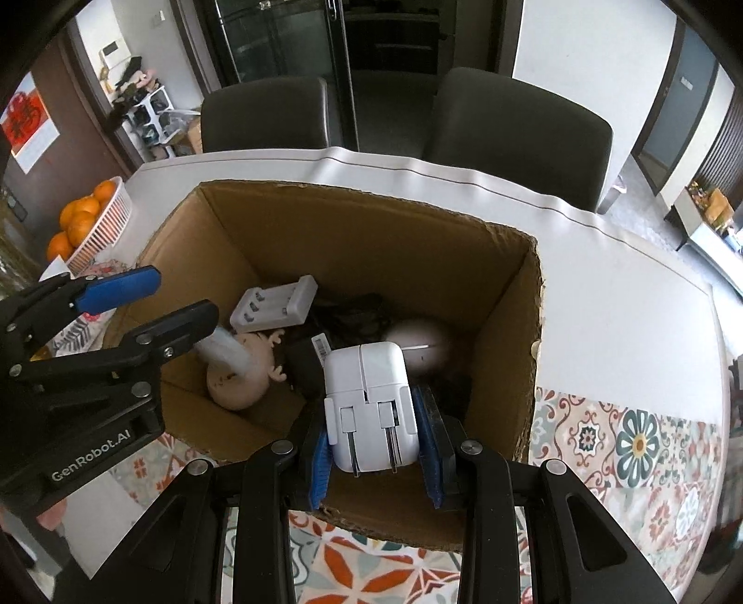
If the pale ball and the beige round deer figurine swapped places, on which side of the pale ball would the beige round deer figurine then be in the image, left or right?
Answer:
right
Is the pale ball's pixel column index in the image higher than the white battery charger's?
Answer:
yes
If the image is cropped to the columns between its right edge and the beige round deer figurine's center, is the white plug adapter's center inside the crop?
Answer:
yes
